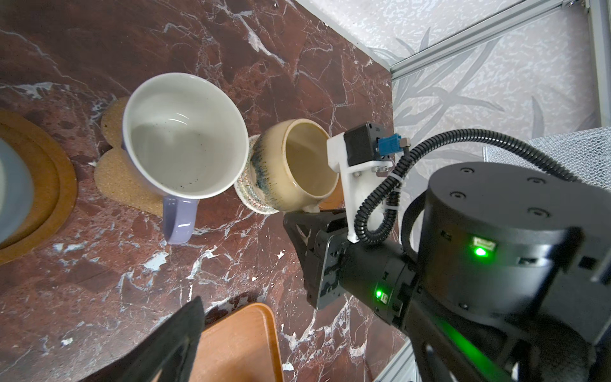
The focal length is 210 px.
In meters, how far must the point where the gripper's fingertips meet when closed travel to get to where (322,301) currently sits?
0.096

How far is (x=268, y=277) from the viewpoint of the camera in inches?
12.15

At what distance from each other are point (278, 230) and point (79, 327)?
0.214m

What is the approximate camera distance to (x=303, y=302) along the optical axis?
0.350 metres

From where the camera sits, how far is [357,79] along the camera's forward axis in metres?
0.487

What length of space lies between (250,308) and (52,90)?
282mm

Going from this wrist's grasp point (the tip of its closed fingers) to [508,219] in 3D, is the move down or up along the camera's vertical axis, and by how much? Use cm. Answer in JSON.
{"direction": "up", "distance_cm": 4.0}

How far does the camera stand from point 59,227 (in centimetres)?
16.9

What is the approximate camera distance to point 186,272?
0.239 metres

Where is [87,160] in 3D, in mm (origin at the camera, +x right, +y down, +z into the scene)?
(-192, -24, 189)

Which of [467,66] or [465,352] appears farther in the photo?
[467,66]

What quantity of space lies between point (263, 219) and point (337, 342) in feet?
0.907

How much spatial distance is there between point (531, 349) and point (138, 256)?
295 mm

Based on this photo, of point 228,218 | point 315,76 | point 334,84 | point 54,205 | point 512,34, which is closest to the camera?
point 54,205

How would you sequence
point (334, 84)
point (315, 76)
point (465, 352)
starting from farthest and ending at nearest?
point (334, 84), point (315, 76), point (465, 352)

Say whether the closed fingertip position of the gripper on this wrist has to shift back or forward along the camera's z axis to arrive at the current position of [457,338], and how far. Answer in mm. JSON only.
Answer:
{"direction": "back", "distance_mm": 24}

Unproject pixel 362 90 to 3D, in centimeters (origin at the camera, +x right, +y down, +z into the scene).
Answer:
(13.5, -21.8, 50.1)

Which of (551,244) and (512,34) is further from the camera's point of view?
(512,34)

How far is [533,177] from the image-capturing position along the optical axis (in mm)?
105

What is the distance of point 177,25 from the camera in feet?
0.795

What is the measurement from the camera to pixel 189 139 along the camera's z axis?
23.8 centimetres

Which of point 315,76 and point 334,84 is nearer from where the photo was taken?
point 315,76

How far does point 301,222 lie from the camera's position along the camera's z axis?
0.234m

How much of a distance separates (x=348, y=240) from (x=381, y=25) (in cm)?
52.6

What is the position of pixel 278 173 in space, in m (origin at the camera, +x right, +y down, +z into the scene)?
(-0.026, -0.016, 0.215)

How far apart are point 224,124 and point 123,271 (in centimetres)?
16.1

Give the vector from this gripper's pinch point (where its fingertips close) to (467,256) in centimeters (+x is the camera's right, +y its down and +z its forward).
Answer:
(7.5, -2.3, 0.4)
